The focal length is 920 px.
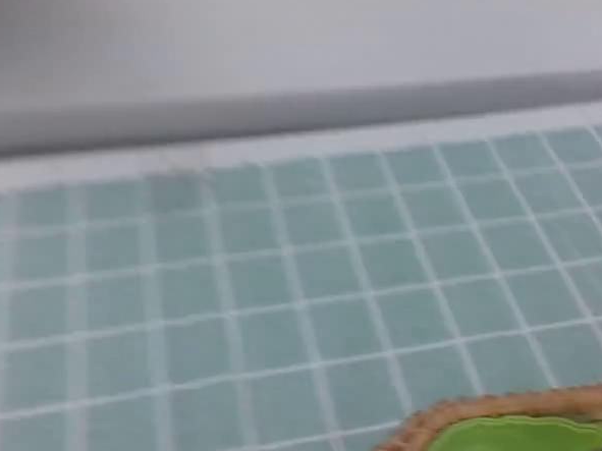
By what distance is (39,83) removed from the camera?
27.65 inches

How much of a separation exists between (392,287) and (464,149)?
166 mm

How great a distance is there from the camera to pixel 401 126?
0.699m

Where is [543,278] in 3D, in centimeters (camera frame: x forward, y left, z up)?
(55.7, -14.9, -3.2)

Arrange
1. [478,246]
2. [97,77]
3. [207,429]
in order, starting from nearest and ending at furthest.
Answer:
[207,429], [478,246], [97,77]

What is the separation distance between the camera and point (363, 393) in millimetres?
483

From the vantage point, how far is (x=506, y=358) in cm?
50.1

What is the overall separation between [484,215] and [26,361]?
297 millimetres

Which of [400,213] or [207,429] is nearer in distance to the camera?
[207,429]

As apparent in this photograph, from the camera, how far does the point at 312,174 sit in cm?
64.6

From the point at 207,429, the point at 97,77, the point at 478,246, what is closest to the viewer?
the point at 207,429

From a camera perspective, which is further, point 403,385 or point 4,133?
point 4,133

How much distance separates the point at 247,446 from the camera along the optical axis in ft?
1.497

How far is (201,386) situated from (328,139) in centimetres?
25.4

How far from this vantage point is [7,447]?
0.460 m

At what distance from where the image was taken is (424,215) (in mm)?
609

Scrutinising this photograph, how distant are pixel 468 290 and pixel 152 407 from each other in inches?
7.77

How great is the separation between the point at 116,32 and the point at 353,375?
349mm

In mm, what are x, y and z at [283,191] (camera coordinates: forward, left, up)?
(628, 11, 22)

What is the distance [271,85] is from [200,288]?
0.237 meters

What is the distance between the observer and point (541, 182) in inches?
25.12

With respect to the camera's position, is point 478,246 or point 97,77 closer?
point 478,246

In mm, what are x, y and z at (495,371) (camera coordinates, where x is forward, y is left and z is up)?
(494, -106, -79)
